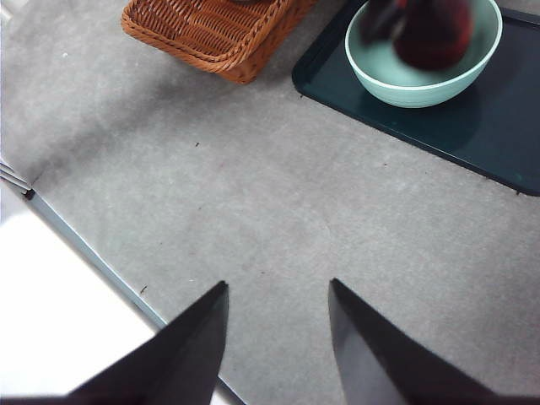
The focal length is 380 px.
Q: Work out how much the end effector should move sideways and vertically to point at the green bowl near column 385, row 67. (in centimeters) A rough figure will do. Answer in JSON. Use signs: + is left and down.
A: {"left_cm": -10, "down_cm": -6}
Q: Work out how much the end effector should move sideways and vertically to point at the dark tray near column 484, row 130. (in centimeters) A rough figure will do. Answer in JSON. Positive means left and down.
A: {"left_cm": -17, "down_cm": -1}
Q: How far forward along the tool axis does the green bowl sit relative to the gripper's fingertips, in centimeters? A rough figure will do. Answer in JSON.
A: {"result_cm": 28}
Q: How far to go forward till I'm level with the dark tray, in centimeters? A rough figure will do. Answer in JSON.
A: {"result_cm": 21}
